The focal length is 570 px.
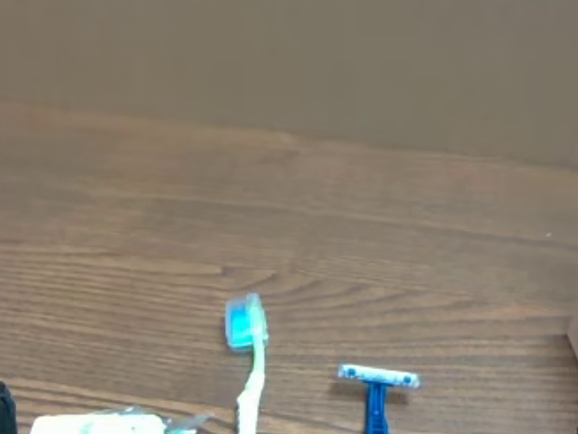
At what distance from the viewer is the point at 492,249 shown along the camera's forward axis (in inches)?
17.89

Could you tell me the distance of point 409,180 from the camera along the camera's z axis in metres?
0.55

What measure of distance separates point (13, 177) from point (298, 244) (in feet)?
0.85

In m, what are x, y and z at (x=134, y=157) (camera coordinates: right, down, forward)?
(-0.145, -0.056, 0.544)

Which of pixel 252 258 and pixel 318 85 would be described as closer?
pixel 252 258

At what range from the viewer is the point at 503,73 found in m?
0.56

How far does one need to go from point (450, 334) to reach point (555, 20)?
13.31 inches

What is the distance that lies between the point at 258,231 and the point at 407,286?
12.3cm

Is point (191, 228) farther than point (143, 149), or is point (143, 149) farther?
point (143, 149)

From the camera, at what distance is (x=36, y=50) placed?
1.986 feet

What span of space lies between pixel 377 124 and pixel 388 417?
0.36 meters

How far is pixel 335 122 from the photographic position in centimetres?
60.6

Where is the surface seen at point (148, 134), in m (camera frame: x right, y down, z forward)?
(-0.144, -0.085, 0.594)

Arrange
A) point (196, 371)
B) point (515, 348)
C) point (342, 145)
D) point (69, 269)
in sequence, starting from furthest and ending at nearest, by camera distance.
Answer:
1. point (342, 145)
2. point (69, 269)
3. point (515, 348)
4. point (196, 371)

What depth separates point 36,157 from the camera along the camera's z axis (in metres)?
0.53

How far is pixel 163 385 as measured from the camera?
0.31 metres

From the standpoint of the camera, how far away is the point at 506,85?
56.3 cm

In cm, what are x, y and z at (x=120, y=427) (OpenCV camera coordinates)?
(-7.4, 9.3, 25.4)

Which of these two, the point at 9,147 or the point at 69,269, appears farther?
the point at 9,147

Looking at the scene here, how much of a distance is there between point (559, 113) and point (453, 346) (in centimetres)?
33.3

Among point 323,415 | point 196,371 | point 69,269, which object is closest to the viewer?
point 323,415

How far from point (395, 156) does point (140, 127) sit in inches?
10.62

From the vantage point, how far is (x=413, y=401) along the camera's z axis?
0.32 m
